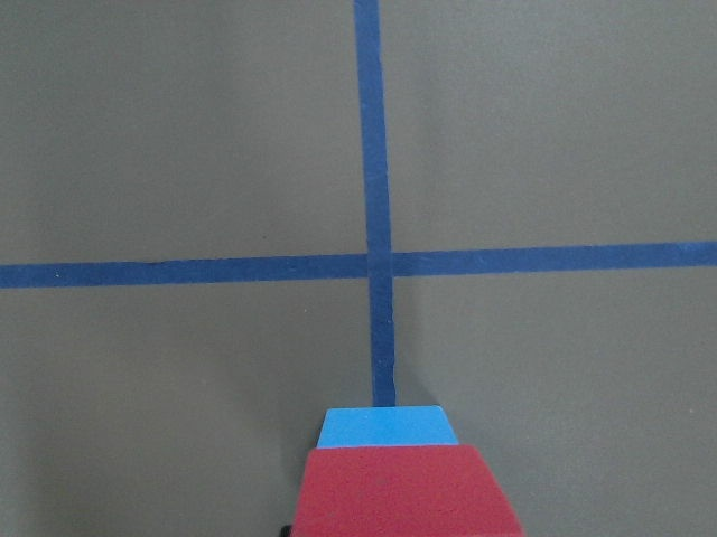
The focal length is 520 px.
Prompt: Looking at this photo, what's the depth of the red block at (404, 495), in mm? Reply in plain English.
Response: The distance between the lens and the red block at (404, 495) is 133 millimetres.

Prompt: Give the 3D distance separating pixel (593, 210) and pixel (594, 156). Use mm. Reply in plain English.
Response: Pixel (593, 210) and pixel (594, 156) are 22 millimetres apart.

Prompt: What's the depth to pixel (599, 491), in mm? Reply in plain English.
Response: The z-distance from the camera to pixel (599, 491) is 218 millimetres.

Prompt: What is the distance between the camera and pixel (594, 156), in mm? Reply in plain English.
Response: From the viewpoint of this photo, pixel (594, 156) is 211 millimetres away.

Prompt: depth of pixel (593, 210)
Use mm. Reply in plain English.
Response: The distance from the camera to pixel (593, 210) comes out to 212 millimetres.

